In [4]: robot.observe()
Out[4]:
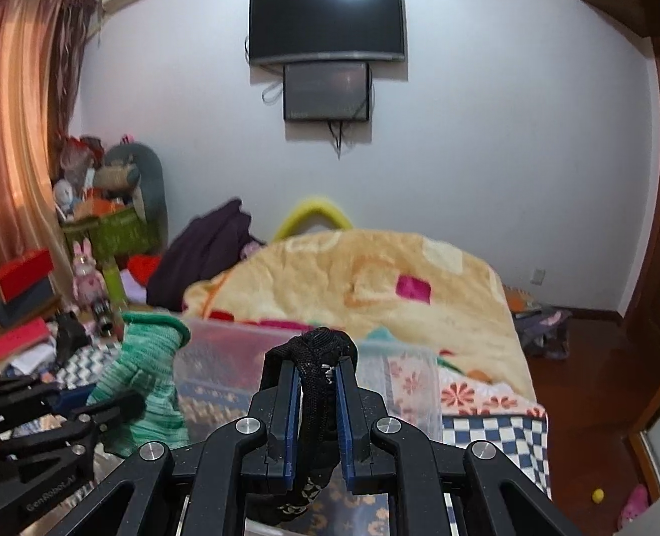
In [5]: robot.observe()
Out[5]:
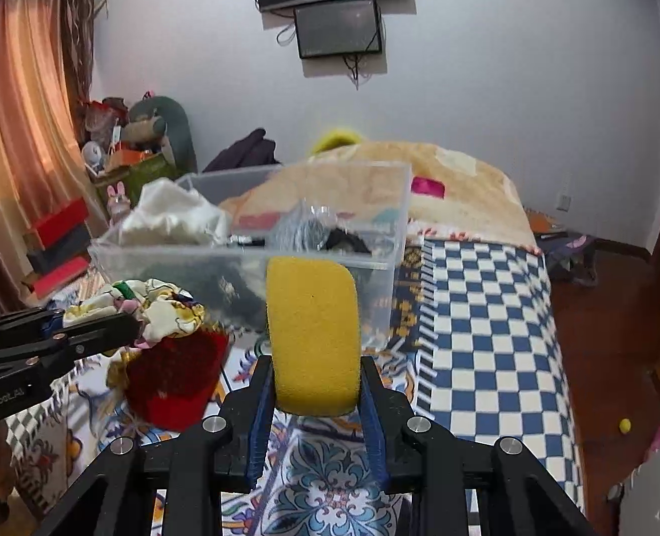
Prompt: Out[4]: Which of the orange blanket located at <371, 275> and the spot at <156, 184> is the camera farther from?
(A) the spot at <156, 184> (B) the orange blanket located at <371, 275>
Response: A

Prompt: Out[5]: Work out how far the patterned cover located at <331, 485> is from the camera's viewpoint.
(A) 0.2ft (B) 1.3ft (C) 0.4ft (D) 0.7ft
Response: C

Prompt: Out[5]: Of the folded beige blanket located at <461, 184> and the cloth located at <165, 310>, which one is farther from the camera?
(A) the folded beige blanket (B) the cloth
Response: A

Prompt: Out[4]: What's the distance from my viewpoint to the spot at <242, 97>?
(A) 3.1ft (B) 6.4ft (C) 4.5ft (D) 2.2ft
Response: C

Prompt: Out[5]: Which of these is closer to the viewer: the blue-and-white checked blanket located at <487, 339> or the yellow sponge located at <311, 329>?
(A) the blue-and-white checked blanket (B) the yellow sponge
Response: B

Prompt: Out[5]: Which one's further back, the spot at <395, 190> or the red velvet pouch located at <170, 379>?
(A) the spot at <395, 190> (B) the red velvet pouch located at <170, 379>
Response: A

